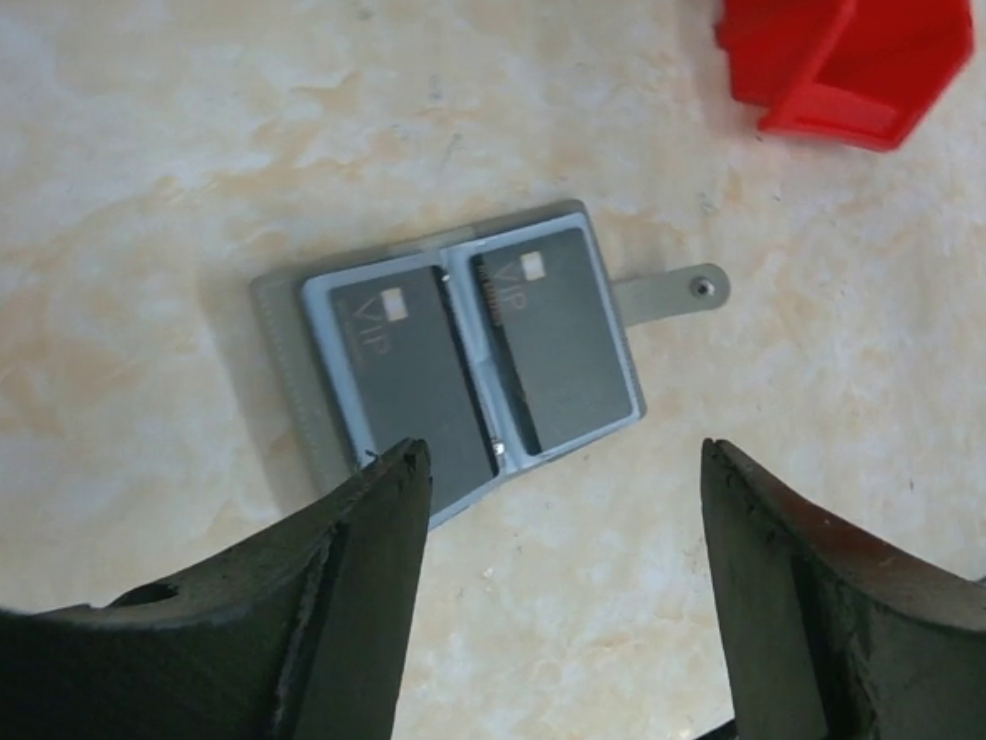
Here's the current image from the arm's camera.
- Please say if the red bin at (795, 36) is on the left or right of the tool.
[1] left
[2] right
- [2]
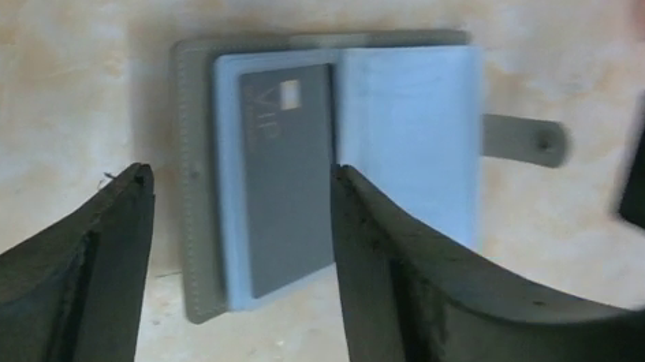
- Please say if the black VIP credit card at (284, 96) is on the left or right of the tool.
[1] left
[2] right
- [2]
